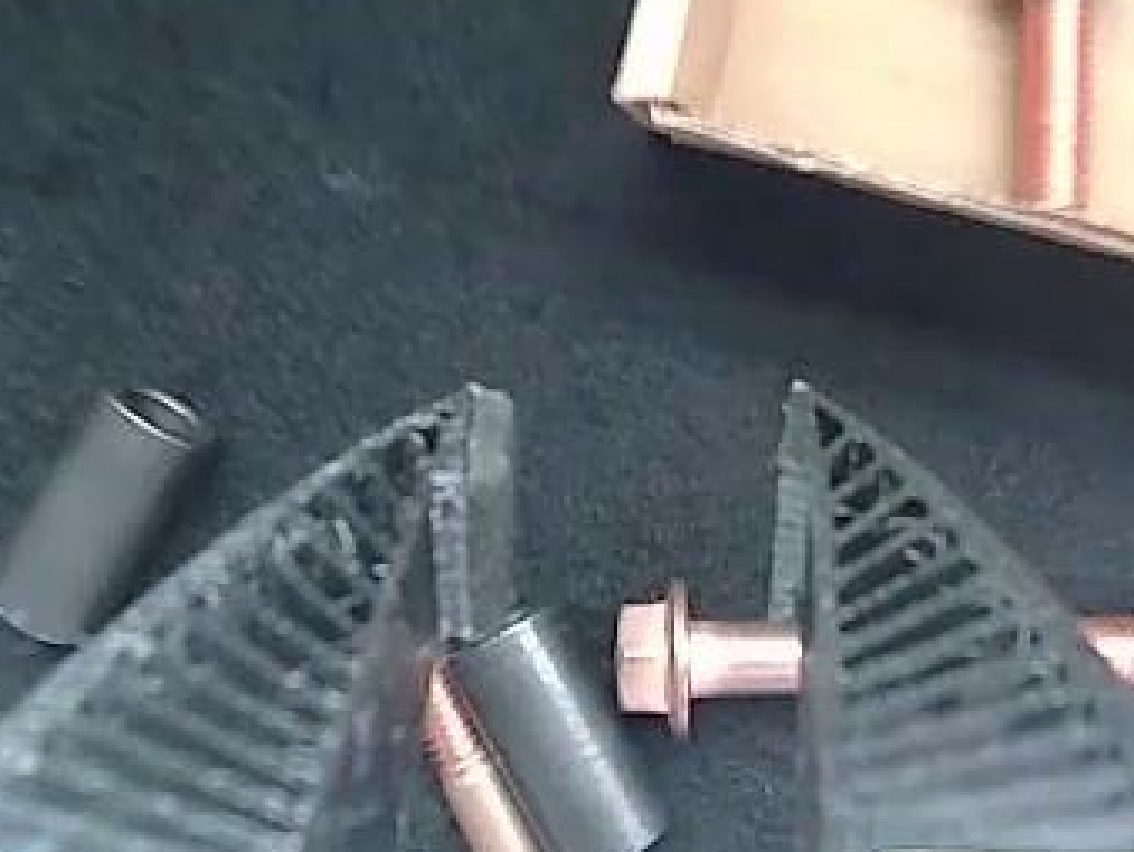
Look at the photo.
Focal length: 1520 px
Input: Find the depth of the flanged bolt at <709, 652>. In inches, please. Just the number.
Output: 8.0
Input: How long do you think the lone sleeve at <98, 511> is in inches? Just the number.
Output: 1.5
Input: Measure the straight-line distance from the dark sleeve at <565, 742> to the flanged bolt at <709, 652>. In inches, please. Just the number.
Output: 0.9
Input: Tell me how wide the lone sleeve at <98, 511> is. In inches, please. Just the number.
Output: 0.7
